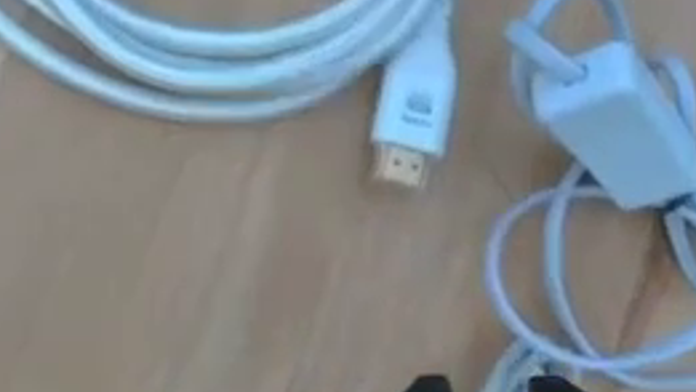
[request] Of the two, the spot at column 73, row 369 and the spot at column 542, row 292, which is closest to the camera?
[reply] The spot at column 73, row 369.
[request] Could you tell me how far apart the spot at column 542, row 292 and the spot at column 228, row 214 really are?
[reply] ~9.3 cm.
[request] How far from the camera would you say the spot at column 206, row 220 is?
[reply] ~22.1 cm.
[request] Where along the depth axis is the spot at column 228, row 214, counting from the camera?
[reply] ~22.3 cm.
